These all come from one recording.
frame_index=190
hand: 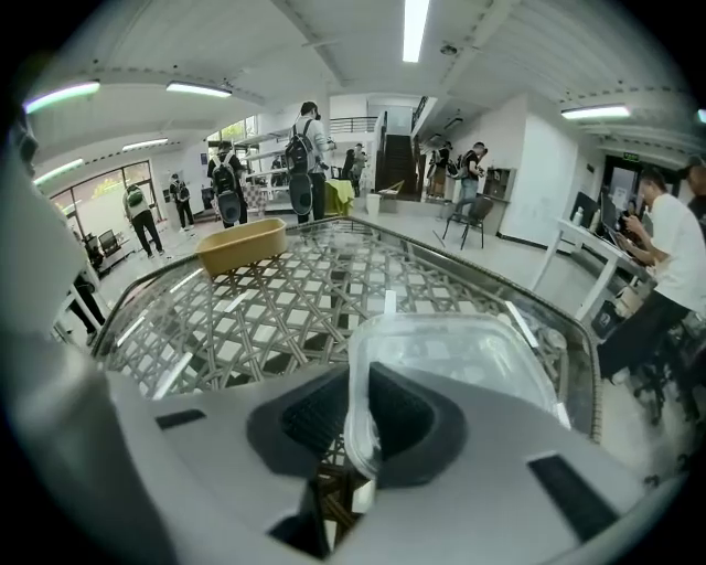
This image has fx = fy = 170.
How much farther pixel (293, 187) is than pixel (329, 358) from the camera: 153 cm.
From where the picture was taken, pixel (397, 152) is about 542 cm away.
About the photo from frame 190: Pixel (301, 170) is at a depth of 156 cm.
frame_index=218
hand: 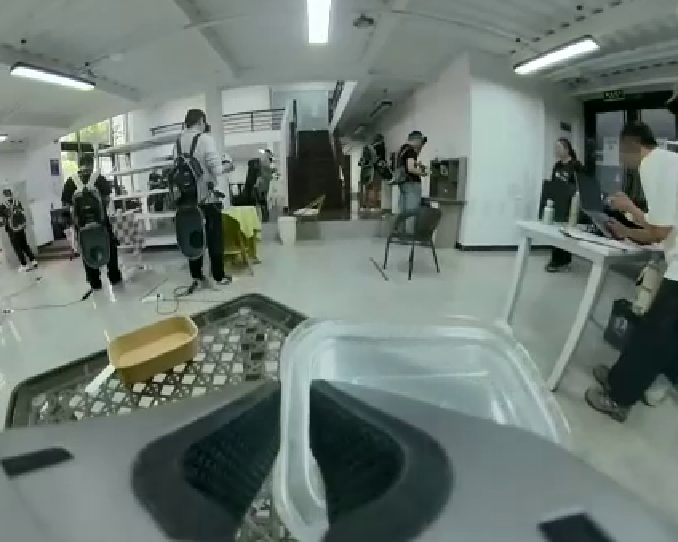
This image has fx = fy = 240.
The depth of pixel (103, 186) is 168 cm.
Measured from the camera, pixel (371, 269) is 269 cm away.
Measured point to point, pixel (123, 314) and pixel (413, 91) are 562 cm apart.
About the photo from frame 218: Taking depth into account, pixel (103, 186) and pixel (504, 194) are 504 cm apart.
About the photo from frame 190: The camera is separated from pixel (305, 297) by 20 cm.
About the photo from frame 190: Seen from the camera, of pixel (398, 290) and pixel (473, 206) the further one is pixel (473, 206).
